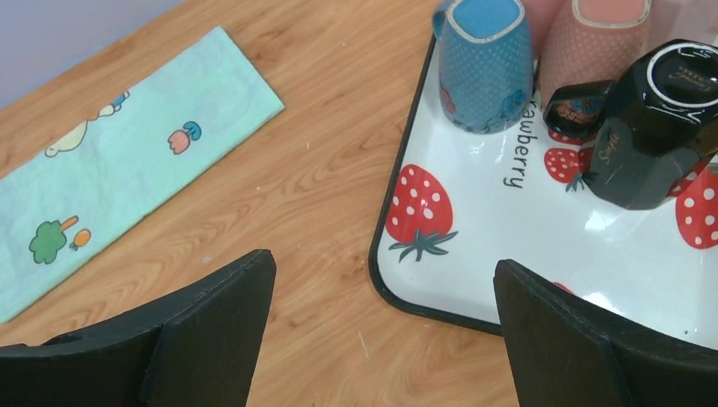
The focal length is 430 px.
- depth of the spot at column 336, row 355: 353 mm.
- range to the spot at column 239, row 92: 474 mm.
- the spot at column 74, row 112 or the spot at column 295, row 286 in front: The spot at column 295, row 286.
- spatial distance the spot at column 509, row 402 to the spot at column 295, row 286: 197 mm.
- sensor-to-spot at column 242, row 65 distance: 485 mm.
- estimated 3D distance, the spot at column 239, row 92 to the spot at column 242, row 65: 35 mm.
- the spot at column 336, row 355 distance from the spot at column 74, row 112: 445 mm.
